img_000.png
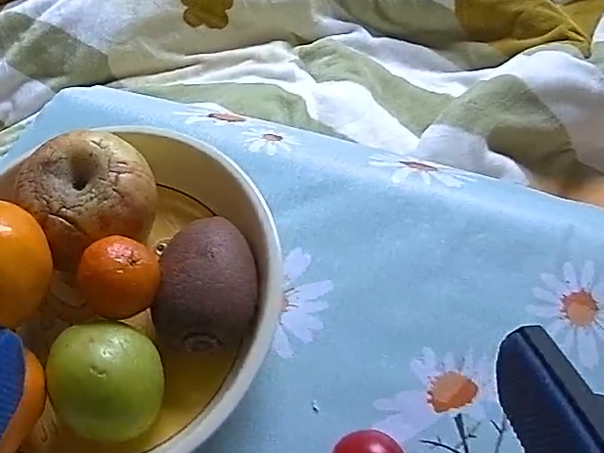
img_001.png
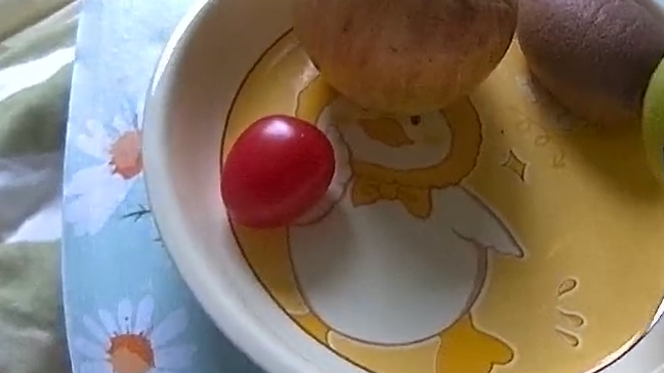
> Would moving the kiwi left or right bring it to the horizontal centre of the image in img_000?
Right
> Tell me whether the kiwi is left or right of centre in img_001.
Right
